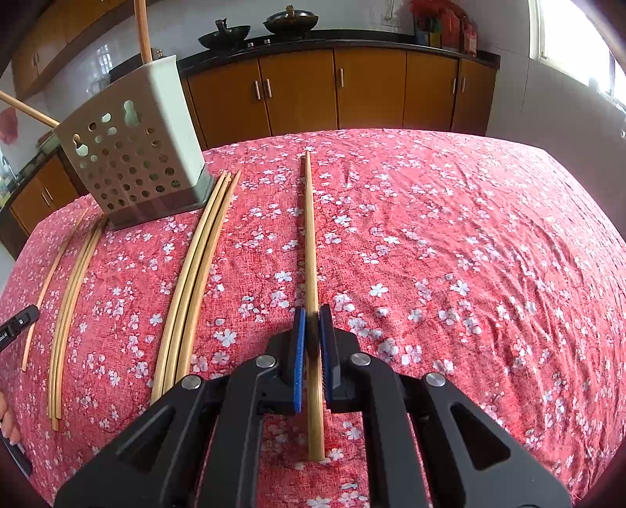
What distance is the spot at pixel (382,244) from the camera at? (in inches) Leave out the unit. 6.4
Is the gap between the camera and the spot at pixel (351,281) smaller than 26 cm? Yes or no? yes
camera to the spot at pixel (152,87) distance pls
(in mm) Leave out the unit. 113
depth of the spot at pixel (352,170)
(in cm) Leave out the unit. 22.7
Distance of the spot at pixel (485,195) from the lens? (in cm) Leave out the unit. 19.6
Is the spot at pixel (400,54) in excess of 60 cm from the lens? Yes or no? yes
